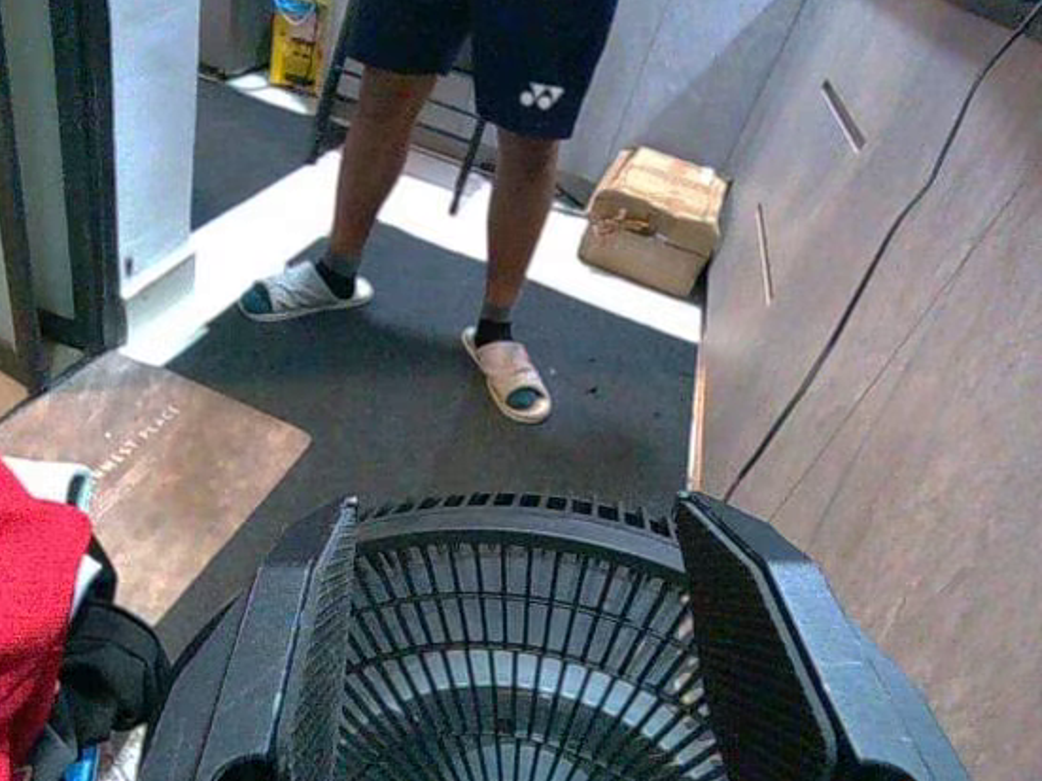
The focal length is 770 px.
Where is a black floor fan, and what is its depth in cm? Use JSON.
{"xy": [481, 687], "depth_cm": 30.2}
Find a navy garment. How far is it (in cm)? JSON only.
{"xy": [543, 63], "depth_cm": 102.8}
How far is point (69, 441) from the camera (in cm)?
100.6
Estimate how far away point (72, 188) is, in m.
0.989
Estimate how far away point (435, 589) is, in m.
0.287
